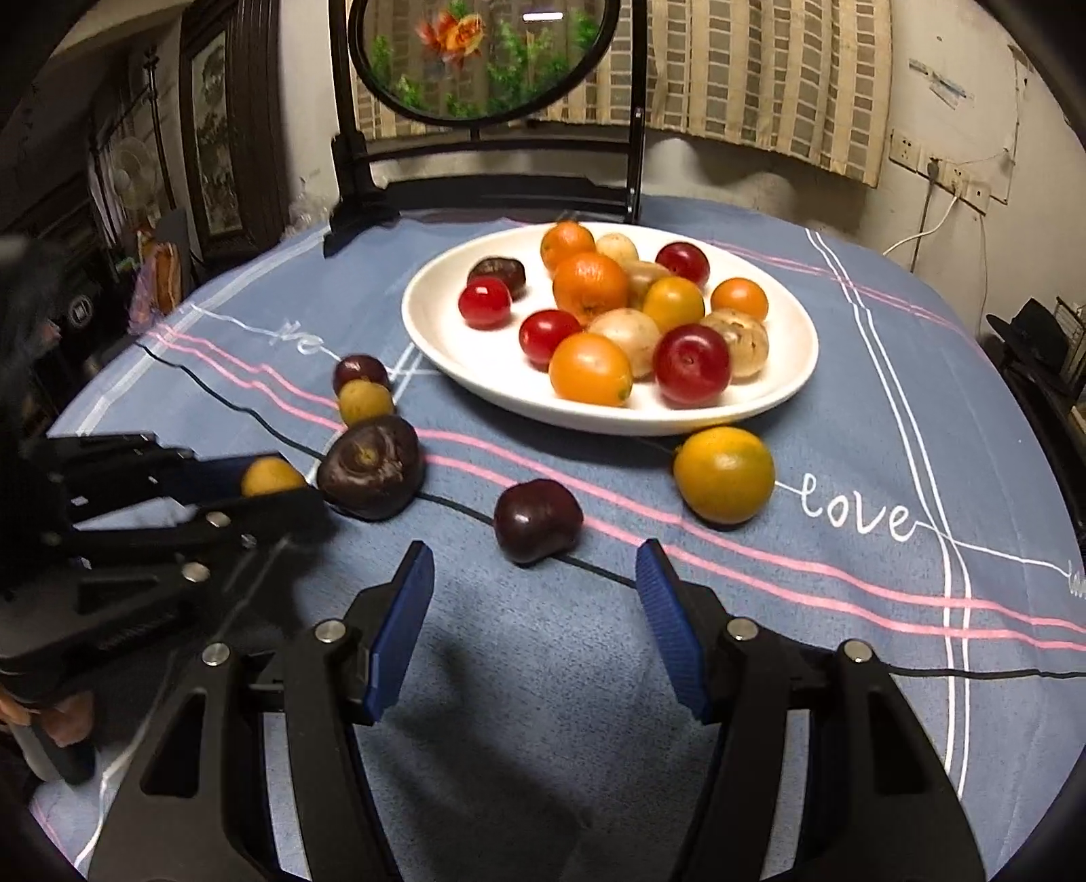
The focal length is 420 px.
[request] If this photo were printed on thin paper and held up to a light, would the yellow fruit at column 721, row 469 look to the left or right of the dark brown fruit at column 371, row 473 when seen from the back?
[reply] left
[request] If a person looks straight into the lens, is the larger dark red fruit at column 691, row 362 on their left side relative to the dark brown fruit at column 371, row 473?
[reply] yes
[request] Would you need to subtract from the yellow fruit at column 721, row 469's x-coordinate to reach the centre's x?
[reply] yes
